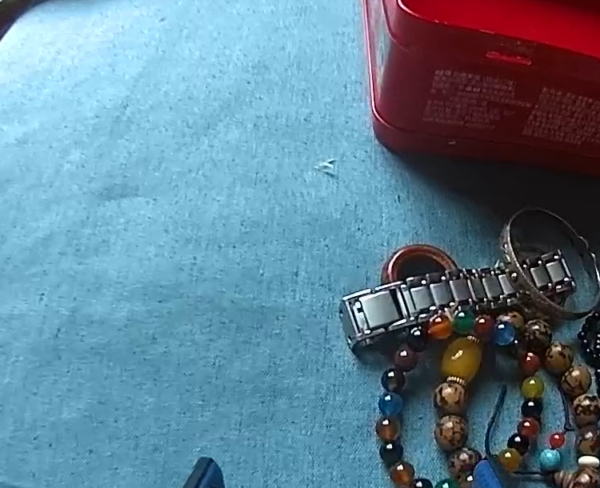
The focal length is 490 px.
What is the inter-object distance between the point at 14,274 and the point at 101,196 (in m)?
0.050

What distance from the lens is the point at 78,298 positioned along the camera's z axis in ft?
0.576

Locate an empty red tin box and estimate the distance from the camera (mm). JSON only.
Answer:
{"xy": [556, 33], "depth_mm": 275}

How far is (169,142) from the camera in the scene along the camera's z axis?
0.216m

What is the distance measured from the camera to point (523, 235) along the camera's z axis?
188 mm

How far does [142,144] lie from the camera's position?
21.7cm

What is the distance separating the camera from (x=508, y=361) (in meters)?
0.162

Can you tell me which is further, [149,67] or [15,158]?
[149,67]

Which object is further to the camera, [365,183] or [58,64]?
[58,64]

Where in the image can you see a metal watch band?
[429, 300]

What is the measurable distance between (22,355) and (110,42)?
0.627 feet

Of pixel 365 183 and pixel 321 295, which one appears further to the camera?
pixel 365 183

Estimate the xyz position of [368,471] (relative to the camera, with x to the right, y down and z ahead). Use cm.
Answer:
(2.1, 7.1, 14.2)

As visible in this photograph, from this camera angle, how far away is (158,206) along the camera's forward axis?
19.8 cm

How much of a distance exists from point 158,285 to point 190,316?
18mm

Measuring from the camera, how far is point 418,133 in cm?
19.9

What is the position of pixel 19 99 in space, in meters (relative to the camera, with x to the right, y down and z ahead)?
(-0.161, -0.090, 0.243)

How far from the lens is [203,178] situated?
0.668 ft

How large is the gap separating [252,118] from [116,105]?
7.3 cm
